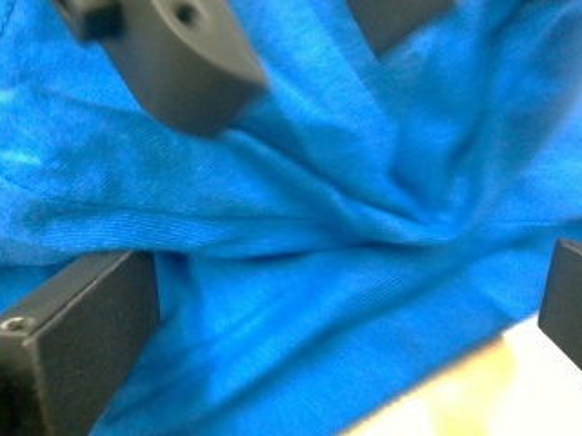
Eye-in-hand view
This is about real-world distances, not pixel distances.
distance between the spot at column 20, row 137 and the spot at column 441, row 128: 9 centimetres
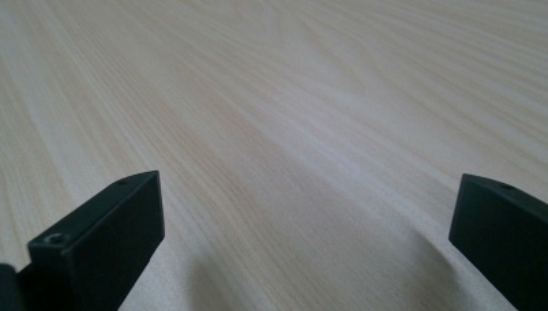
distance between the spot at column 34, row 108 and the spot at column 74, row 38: 6 centimetres
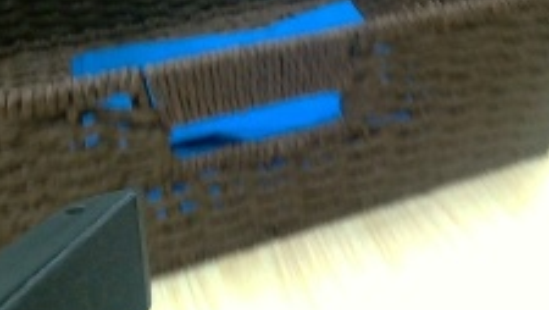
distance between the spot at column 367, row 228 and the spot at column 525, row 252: 9 centimetres
